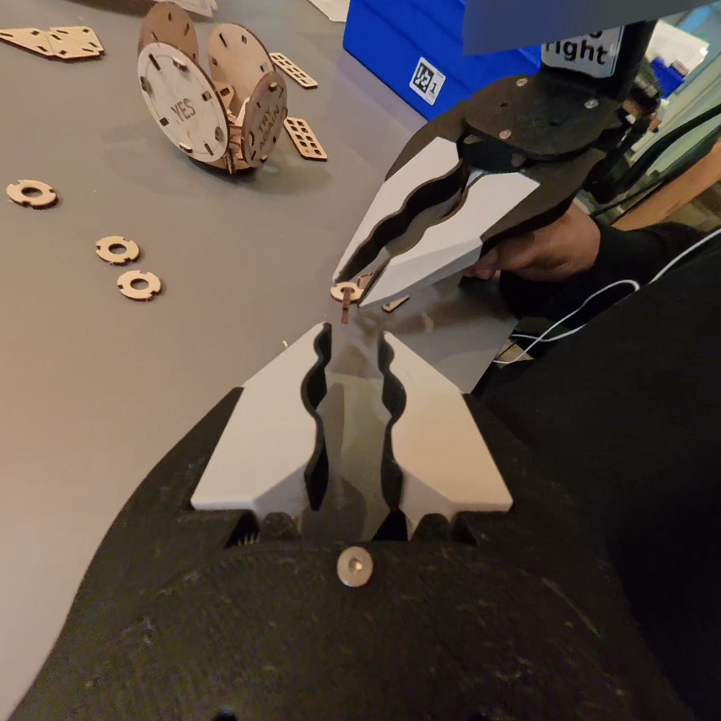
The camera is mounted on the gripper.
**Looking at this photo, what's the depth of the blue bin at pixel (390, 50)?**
~379 mm

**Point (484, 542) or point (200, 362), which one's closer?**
point (484, 542)

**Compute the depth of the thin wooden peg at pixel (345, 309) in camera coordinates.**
~144 mm

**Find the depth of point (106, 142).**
~185 mm

